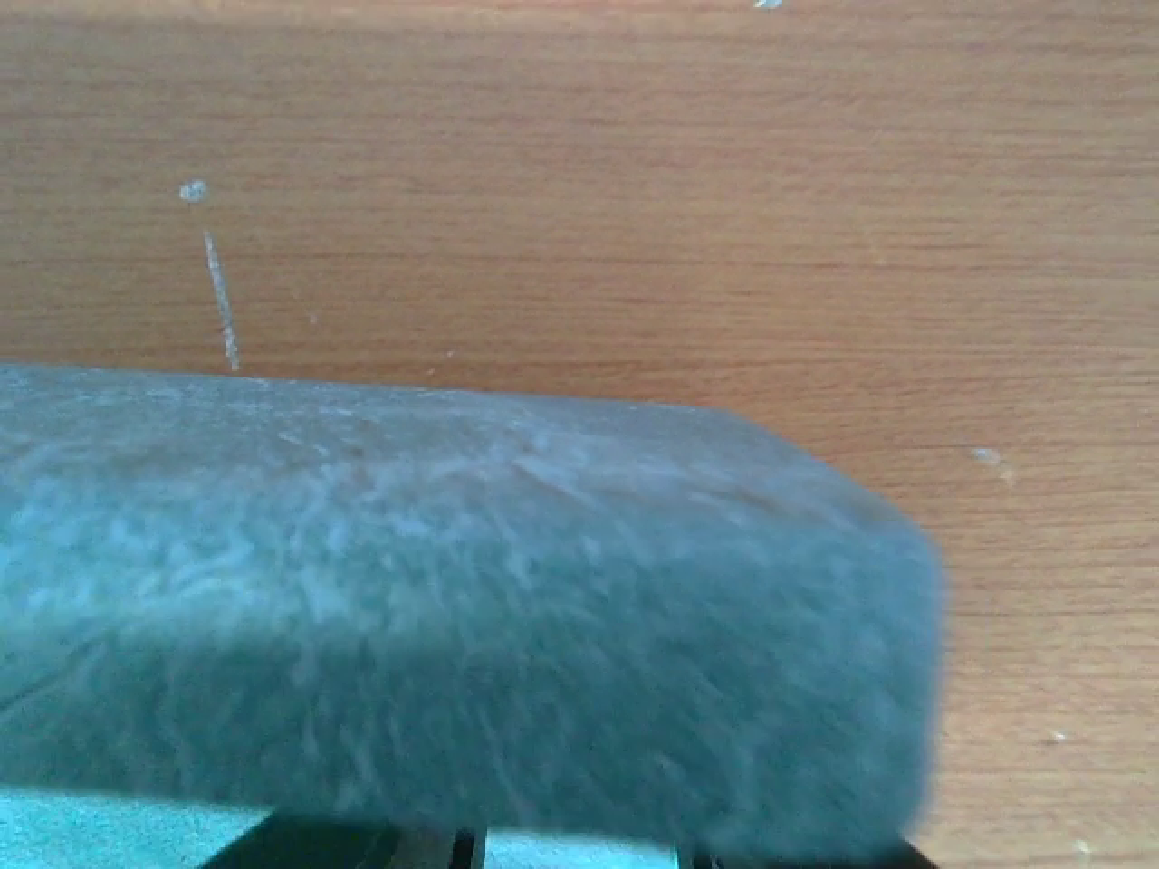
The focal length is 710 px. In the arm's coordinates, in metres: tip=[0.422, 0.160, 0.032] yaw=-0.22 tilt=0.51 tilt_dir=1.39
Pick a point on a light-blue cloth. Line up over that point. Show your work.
Light-blue cloth: at (49, 831)
Where the gripper would land: (593, 630)
Gap right in the picture: about -0.092 m
Gap up in the picture: about -0.034 m
Picture right, in the arm's axes = (cos(yaw), sin(yaw)) = (cos(-0.22), sin(-0.22)) = (0.976, -0.218)
Picture up, in the arm's axes = (-sin(yaw), cos(yaw)) = (0.218, 0.976)
Move = gap right * picture right + gap up * picture up = -0.092 * (0.976, -0.218) + (-0.034) * (0.218, 0.976) = (-0.097, -0.013) m
New position = tip + move = (0.422, 0.160) + (-0.097, -0.013) = (0.325, 0.147) m
Distance to move = sqrt((-0.097)^2 + (-0.013)^2) = 0.098 m
Lined up to begin with (within 0.02 m)? 0.098 >= 0.02, so no
